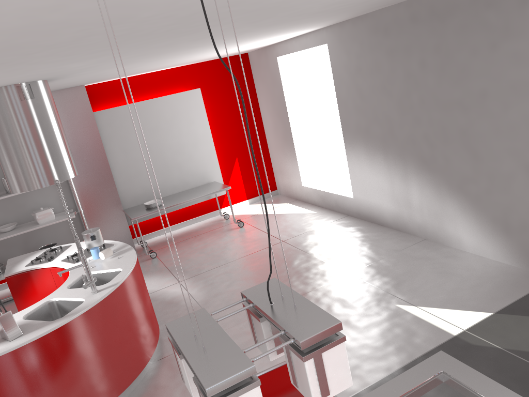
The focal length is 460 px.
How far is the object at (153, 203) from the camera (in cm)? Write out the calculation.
Edge pixels: (144, 204), (161, 202)
Real size ≈ 26.3 cm
Apparent size = sqrt((161 - 144)^2 + (204 - 202)^2) = 17 px
Depth = focal length * real size / apparent size = 460 * 26.3 / 17 = 711.6 cm
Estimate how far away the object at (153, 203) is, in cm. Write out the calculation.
Edge pixels: (143, 204), (161, 200)
Real size ≈ 27.3 cm
Apparent size = sqrt((161 - 143)^2 + (204 - 200)^2) = 18 px
Depth = focal length * real size / apparent size = 460 * 27.3 / 18 = 697.7 cm
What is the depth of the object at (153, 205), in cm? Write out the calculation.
Edge pixels: (144, 206), (161, 201)
Real size ≈ 25.3 cm
Apparent size = sqrt((161 - 144)^2 + (206 - 201)^2) = 18 px
Depth = focal length * real size / apparent size = 460 * 25.3 / 18 = 646.6 cm
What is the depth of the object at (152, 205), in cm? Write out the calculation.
Edge pixels: (144, 206), (161, 202)
Real size ≈ 26.2 cm
Apparent size = sqrt((161 - 144)^2 + (206 - 202)^2) = 17 px
Depth = focal length * real size / apparent size = 460 * 26.2 / 17 = 708.9 cm
